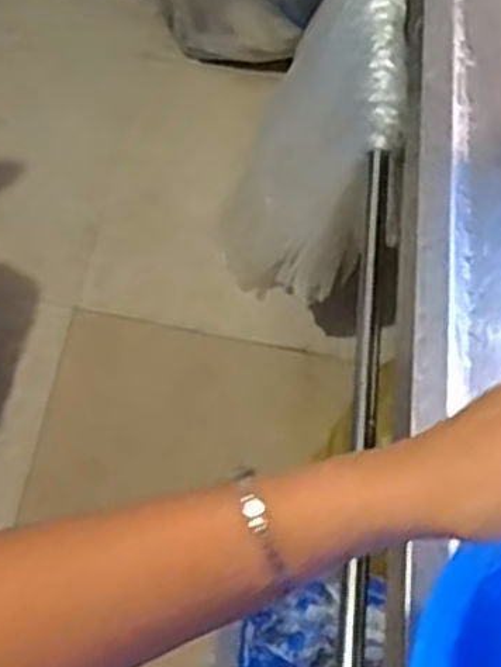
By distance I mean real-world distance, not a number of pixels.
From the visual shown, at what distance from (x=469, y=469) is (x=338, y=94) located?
93.1 centimetres

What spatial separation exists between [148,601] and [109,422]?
3.811ft

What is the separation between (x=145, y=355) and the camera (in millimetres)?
1564

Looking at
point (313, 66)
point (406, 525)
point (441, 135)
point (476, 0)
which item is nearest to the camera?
point (406, 525)

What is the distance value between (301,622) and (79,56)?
1343 millimetres

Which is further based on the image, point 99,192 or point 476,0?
point 99,192

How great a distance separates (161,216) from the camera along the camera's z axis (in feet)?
5.274

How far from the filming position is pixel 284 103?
1.374 metres

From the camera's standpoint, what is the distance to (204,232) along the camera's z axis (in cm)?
159.2

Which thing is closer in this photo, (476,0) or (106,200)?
(476,0)

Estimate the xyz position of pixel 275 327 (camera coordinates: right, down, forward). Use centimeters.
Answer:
(4.1, -1.2, 161.0)

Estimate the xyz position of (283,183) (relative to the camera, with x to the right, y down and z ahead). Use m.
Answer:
(0.050, -0.235, 1.423)

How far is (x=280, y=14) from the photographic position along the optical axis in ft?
5.542

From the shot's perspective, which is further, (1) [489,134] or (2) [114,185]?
(2) [114,185]

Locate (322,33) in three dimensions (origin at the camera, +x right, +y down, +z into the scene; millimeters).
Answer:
(102, -433, 1308)

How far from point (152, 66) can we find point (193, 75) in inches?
3.62

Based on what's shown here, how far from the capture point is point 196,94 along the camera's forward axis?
5.989 feet

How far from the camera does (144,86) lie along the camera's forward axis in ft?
6.048

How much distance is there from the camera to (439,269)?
2.151ft

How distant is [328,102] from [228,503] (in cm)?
95.5

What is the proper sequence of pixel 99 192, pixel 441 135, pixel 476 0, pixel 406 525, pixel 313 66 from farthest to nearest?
1. pixel 99 192
2. pixel 313 66
3. pixel 476 0
4. pixel 441 135
5. pixel 406 525

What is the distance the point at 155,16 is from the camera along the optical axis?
1.921 meters

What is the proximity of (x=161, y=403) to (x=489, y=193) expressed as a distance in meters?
0.929
